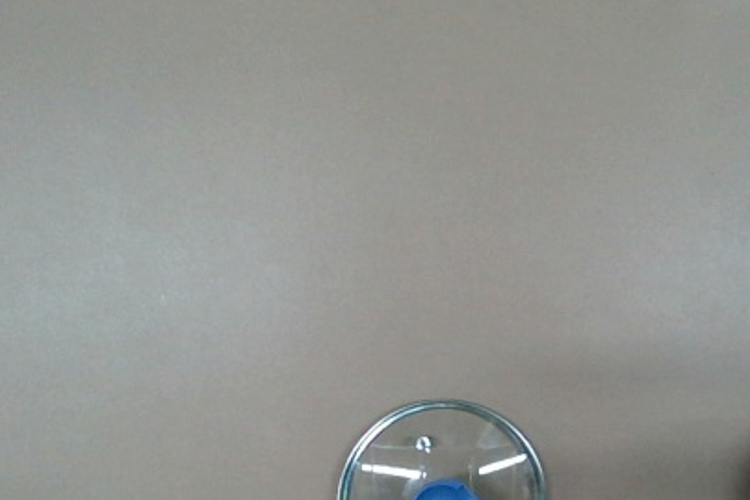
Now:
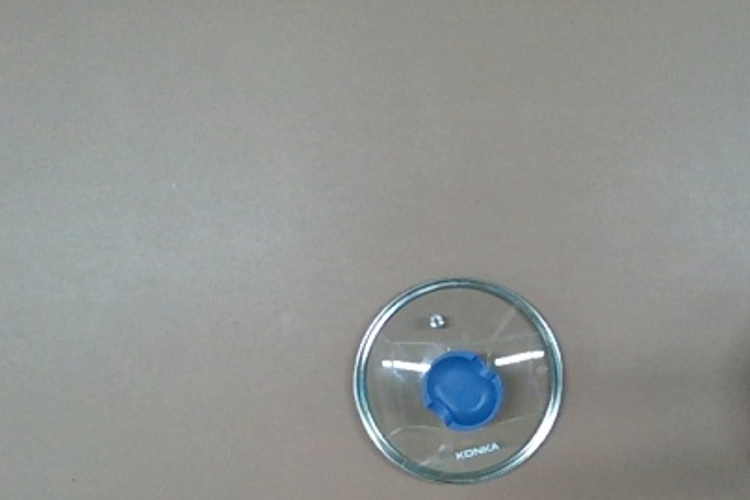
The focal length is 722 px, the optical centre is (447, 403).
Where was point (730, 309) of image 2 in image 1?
[711, 436]
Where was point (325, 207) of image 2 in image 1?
[316, 323]
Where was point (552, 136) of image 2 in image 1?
[544, 263]
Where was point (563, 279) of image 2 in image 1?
[549, 402]
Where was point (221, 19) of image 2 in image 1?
[220, 135]
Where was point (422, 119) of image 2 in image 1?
[416, 242]
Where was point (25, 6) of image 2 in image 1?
[21, 113]
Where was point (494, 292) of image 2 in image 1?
[481, 413]
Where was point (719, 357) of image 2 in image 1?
[698, 482]
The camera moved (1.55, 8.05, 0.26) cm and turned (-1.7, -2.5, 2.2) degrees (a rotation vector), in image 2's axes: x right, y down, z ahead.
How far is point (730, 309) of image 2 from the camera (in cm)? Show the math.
In image 1: (711, 436)
Lens distortion: small
Corrected for the turn = (711, 436) rotated by (1.7, 2.5, -2.2) degrees = (748, 404)
Disparity in y = 404 − 309 = 95 px
Pixels from centre = 404 − 403 = 1 px
Depth = (focal length × move down − pixels from centre × move ahead) ÷ disparity = (722 × 8.05 − 1 × 0.26) ÷ 95 = (5812.1 − 0.26) ÷ 95 = 5811.84 ÷ 95 = 61.2 cm
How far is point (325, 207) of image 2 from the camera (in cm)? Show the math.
In image 1: (316, 323)
Lens distortion: small
Corrected for the turn = (316, 323) rotated by (1.7, 2.5, -2.2) degrees = (345, 306)
Disparity in y = 306 − 207 = 99 px
Pixels from centre = 306 − 403 = -97 px
Depth = (focal length × move down − pixels from centre × move ahead) ÷ disparity = (722 × 8.05 − (-97) × 0.26) ÷ 99 = (5812.1 − (-25.22)) ÷ 99 = 5837.32 ÷ 99 = 59.0 cm
